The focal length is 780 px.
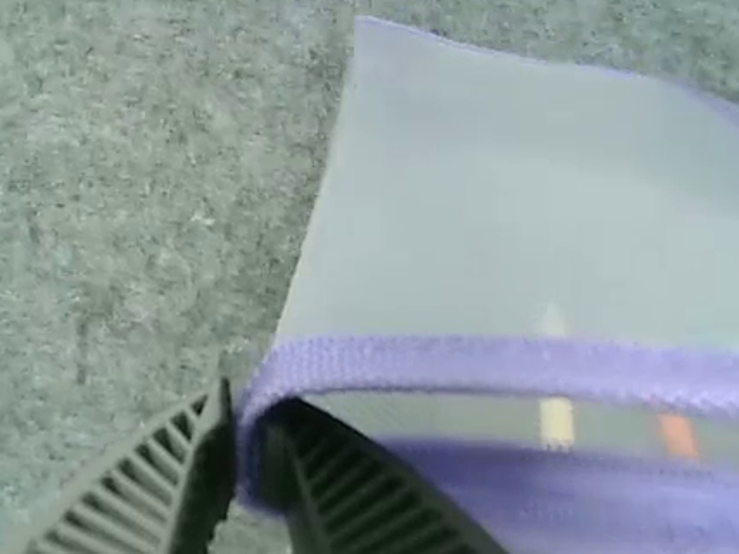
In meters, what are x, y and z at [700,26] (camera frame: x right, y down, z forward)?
(0.121, -0.092, 0.304)

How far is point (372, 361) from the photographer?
4.39 inches

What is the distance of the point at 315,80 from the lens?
0.870 feet

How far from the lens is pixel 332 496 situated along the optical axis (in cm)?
9.8

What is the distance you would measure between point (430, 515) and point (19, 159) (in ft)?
0.626

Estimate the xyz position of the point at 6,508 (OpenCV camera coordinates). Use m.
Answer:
(-0.102, 0.065, 0.213)

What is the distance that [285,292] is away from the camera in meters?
0.246

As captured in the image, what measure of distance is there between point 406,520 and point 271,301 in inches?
6.13

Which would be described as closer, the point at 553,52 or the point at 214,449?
the point at 214,449

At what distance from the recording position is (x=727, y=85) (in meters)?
0.305

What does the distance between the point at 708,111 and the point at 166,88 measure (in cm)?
19.4

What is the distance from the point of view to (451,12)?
282mm

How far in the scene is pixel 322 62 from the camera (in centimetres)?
26.7

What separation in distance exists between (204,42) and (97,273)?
86 millimetres

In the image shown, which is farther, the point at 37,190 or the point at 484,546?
the point at 37,190

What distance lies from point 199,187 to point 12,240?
2.33 inches

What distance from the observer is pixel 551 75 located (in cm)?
28.7

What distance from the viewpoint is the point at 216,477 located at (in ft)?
0.359

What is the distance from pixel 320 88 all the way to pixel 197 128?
0.044 metres

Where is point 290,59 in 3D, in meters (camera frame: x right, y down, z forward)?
(-0.027, -0.074, 0.264)
